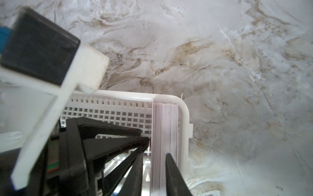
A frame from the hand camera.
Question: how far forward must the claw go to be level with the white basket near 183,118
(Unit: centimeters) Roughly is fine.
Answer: That'd be 3 centimeters.

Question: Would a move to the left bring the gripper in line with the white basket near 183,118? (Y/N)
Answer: N

